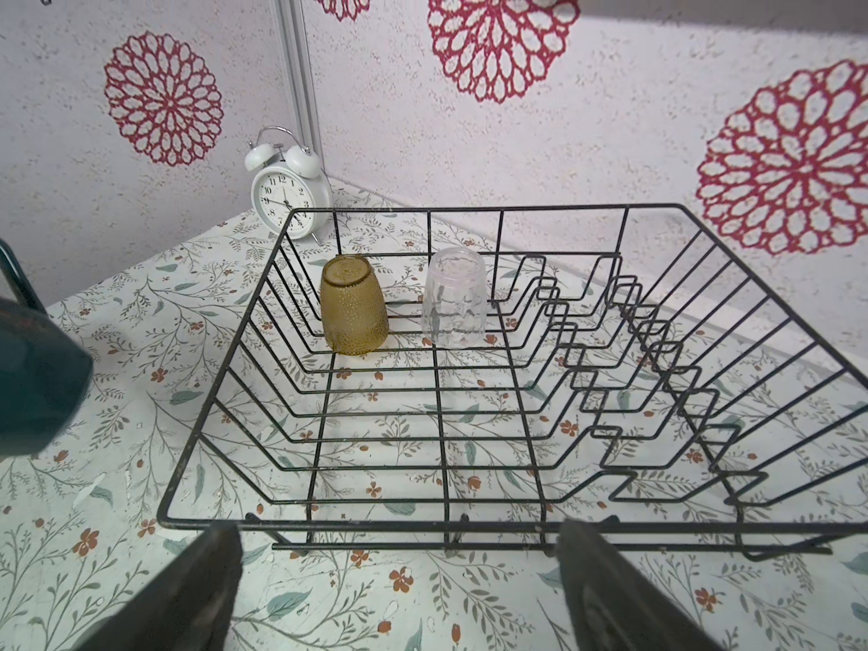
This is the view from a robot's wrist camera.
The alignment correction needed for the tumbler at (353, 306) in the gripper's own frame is 0.049 metres to the left and 0.059 metres down.
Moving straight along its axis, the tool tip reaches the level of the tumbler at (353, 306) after 0.281 metres.
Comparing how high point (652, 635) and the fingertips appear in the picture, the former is lower.
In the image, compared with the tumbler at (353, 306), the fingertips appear lower.
